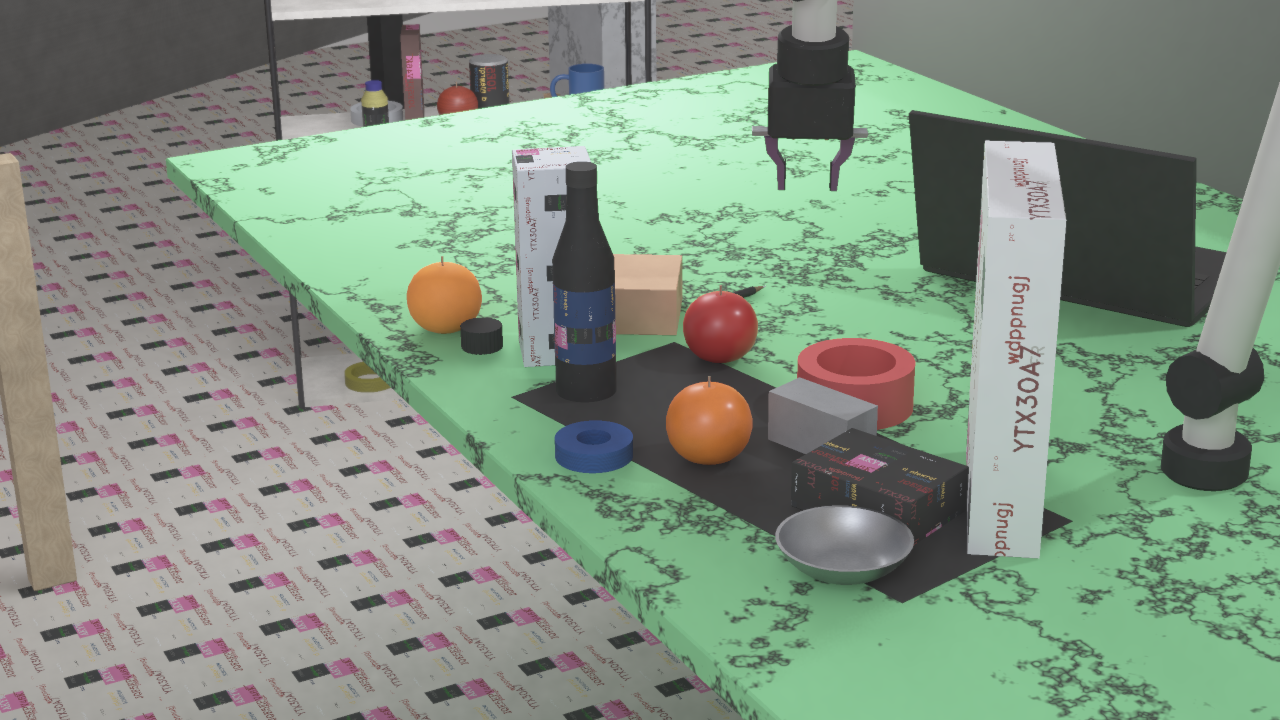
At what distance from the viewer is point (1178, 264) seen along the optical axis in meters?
2.066

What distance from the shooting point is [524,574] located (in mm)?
3249

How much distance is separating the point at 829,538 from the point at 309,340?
264.1 cm

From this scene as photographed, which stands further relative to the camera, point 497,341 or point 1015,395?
point 497,341

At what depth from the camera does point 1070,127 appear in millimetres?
2747

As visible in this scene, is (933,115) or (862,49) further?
(862,49)

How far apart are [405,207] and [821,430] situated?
85.5cm

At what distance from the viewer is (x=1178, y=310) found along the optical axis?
2.098 meters

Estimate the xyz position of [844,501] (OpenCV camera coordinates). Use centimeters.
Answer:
(17.4, 12.0, 169.7)

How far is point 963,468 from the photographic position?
170.8cm

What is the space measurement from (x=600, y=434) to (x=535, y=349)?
204 millimetres

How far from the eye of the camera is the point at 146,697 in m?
2.926

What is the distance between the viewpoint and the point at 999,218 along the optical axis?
1.539 m

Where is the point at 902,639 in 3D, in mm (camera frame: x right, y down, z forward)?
(202, 215, 1538)

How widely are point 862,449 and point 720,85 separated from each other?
4.390 ft

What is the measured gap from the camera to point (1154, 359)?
2029 mm

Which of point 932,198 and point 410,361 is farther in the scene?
point 932,198
